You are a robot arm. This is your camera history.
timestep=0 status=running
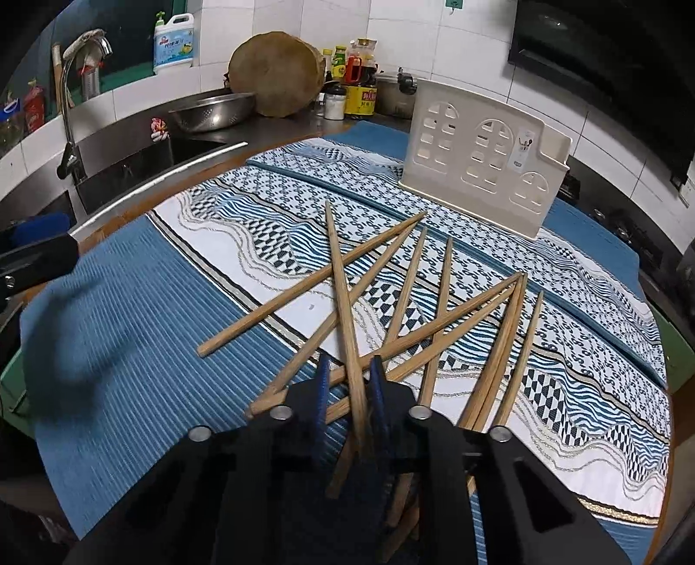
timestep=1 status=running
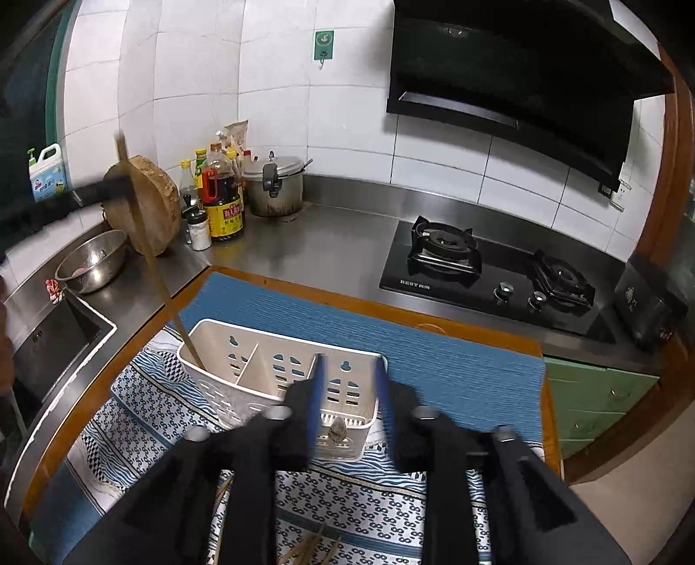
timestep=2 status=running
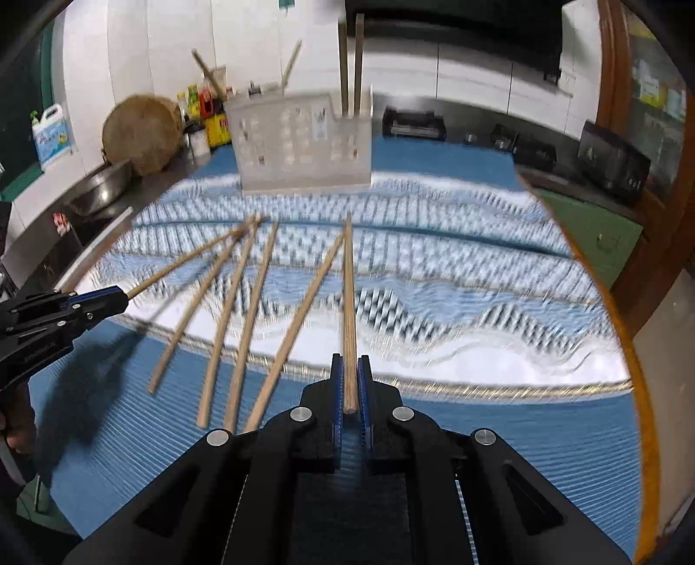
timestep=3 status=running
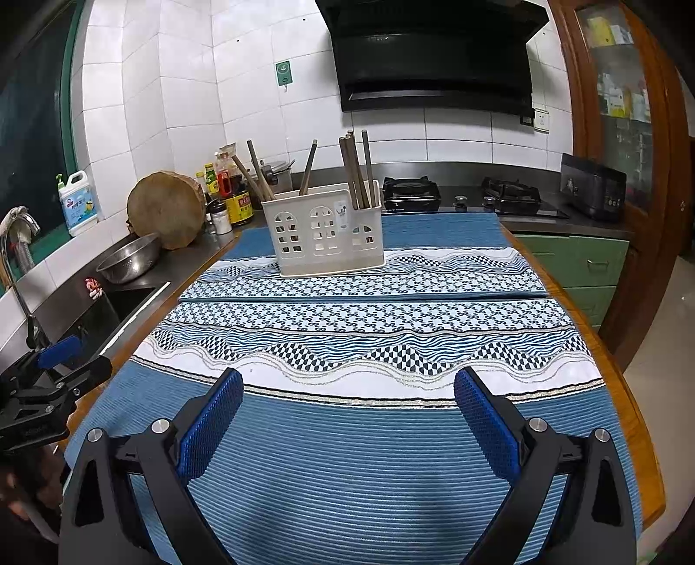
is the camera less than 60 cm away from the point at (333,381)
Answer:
yes
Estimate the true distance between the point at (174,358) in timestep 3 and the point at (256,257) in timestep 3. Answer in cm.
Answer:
about 31.9 cm
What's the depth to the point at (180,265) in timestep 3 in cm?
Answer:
about 69.3 cm
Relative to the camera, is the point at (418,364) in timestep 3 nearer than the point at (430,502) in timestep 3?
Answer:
no
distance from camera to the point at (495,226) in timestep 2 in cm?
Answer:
about 27.6 cm
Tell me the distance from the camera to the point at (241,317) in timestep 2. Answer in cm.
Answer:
about 20.4 cm
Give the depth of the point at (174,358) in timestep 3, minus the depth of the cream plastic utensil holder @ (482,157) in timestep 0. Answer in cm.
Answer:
9.4 cm
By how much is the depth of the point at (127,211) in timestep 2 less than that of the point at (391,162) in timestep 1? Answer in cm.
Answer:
40.4 cm
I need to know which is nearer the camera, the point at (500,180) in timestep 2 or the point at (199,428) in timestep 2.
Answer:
the point at (199,428) in timestep 2
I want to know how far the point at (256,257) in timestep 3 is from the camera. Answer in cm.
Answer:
about 58.9 cm
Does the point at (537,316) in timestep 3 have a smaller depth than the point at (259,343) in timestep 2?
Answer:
no
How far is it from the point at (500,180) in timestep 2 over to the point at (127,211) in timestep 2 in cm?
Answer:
about 79.7 cm
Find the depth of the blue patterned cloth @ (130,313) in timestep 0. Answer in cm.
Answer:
about 15.6 cm
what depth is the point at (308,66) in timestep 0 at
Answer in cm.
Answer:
about 52.6 cm
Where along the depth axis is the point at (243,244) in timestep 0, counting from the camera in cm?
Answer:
about 21.5 cm
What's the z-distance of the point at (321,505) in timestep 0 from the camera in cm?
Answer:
about 9.6 cm
